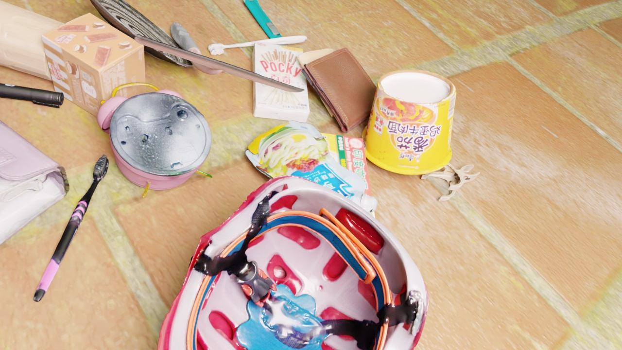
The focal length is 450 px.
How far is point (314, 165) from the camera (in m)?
0.557
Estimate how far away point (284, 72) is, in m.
0.711
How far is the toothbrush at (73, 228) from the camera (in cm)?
49.5
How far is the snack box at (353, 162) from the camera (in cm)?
62.4
